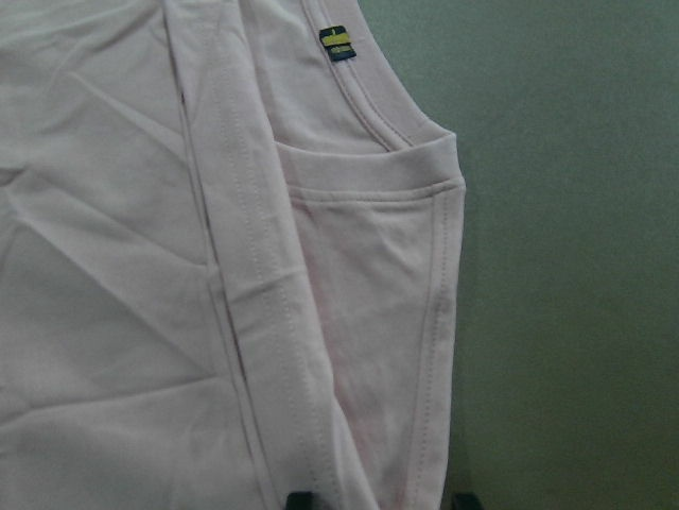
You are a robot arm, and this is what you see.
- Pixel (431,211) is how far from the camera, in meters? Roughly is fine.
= 0.19
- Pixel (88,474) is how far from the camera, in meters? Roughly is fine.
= 0.16
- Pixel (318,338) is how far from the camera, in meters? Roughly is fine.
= 0.17
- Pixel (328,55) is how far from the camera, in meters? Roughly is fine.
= 0.21
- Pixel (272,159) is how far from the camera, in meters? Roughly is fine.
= 0.19
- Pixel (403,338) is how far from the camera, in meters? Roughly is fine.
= 0.18
